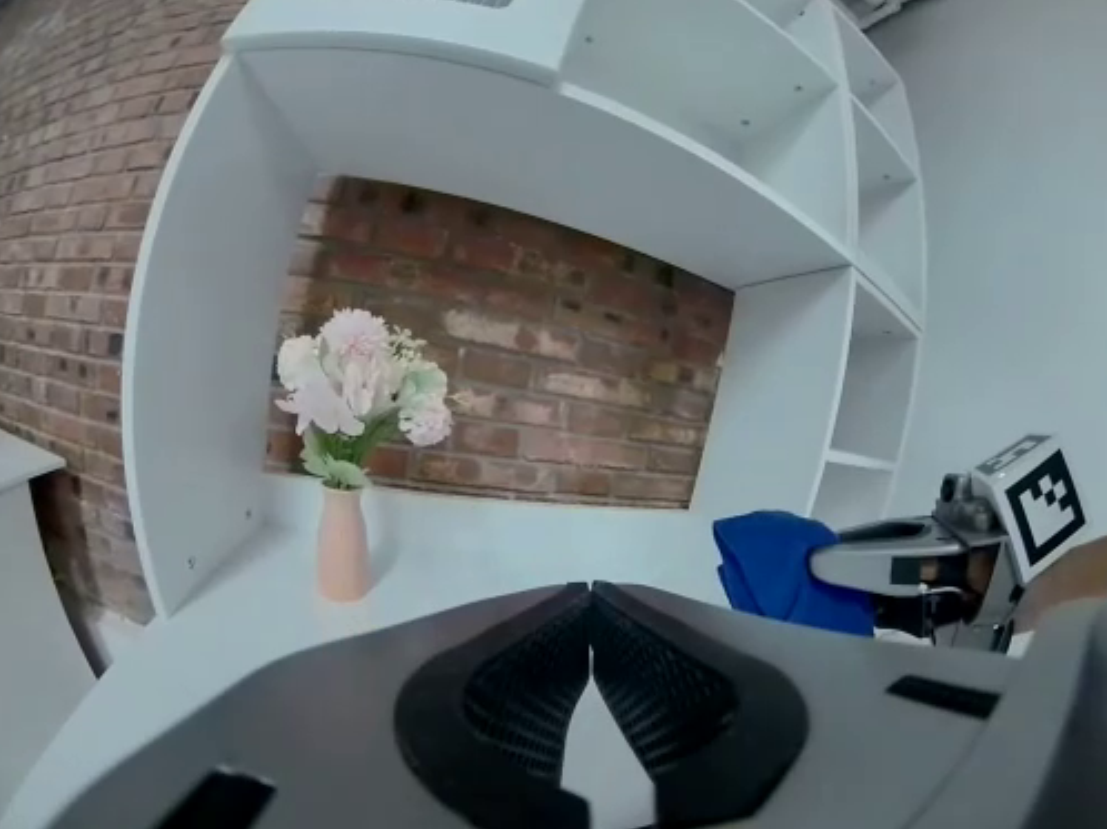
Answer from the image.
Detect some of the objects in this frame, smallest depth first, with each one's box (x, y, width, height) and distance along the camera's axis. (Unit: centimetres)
- pale pink flower bouquet: [278, 309, 173, 180]; 21.7 cm
- pink vase: [318, 487, 53, 115]; 28.8 cm

